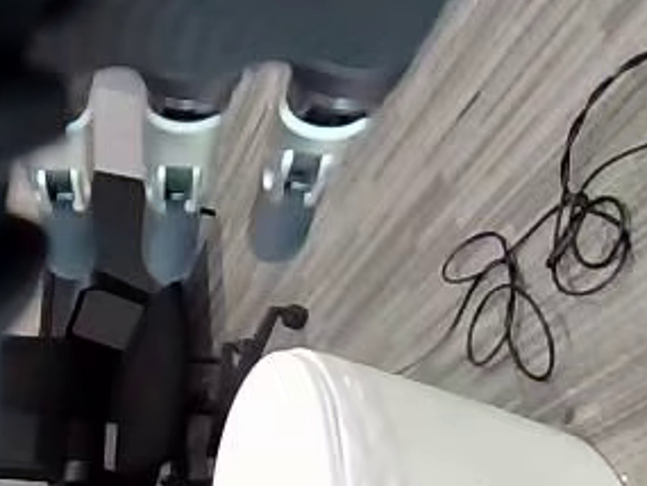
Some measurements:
Distance (pixel (591, 246), pixel (148, 482)) (cm): 94
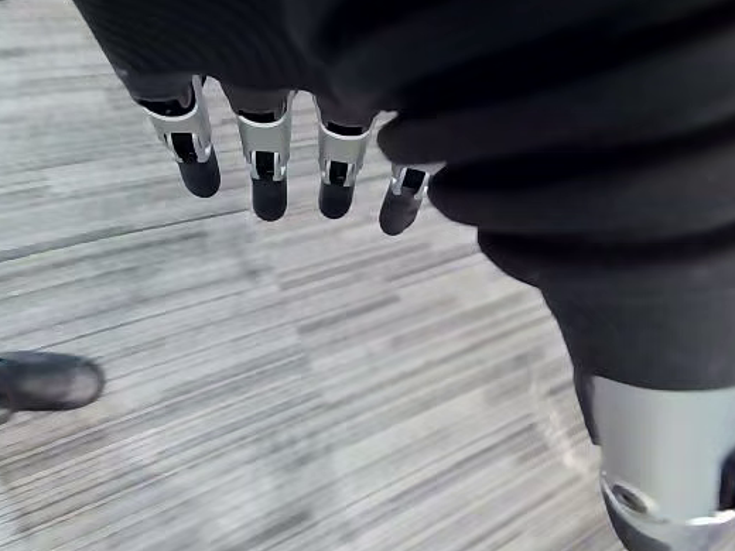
Distance (pixel (520, 206), pixel (276, 260)) (cm): 58
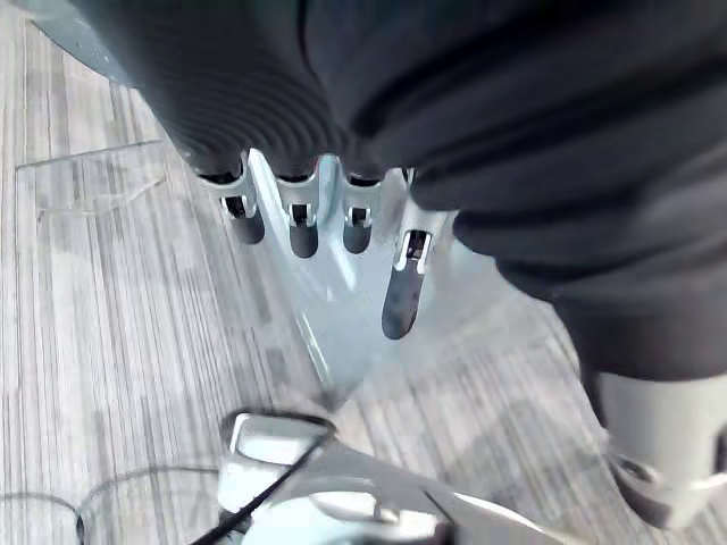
Distance (pixel (89, 167), pixel (47, 481)) (cm): 56
